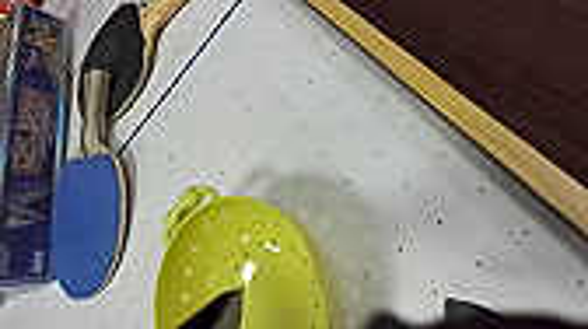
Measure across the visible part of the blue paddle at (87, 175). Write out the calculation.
Actual span: about 24.5 cm
Edge pixels: (87, 71), (87, 295)
Apparent span = 295 - 71 = 224 px
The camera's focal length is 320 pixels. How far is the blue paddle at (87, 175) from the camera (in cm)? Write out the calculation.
Depth = focal length * actual span / apparent span = 320 * 24.5 / 224 = 35.0 cm
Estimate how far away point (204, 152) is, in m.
0.274
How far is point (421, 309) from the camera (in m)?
0.161
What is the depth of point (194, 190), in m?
0.201
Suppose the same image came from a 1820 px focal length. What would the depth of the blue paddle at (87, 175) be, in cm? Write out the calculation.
Depth = focal length * actual span / apparent span = 1820 * 24.5 / 224 = 199.1 cm
